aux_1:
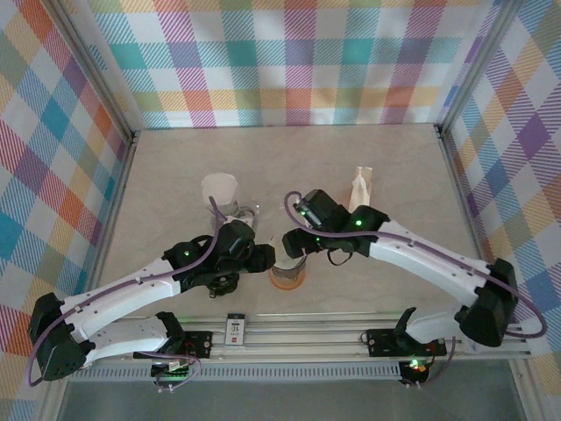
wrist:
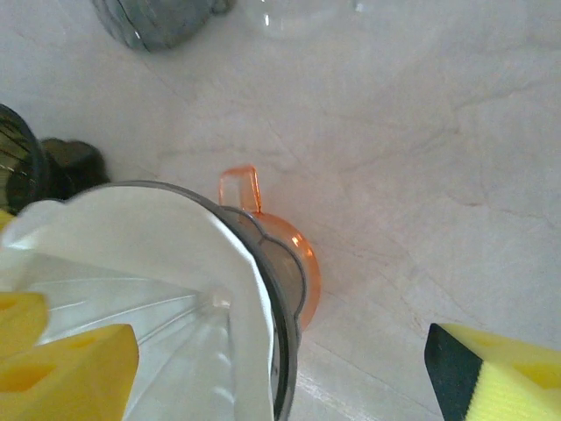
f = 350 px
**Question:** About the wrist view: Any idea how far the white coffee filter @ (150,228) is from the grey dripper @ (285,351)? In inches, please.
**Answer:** Roughly 2.3 in.

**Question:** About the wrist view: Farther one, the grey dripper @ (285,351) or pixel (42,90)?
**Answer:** Pixel (42,90), by depth.

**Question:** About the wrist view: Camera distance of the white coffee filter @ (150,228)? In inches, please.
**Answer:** Around 4.5 in.

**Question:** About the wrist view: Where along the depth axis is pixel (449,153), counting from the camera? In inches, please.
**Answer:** It's roughly 9.8 in from the lens.

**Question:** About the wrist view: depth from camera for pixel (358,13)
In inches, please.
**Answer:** It's 10.5 in away.

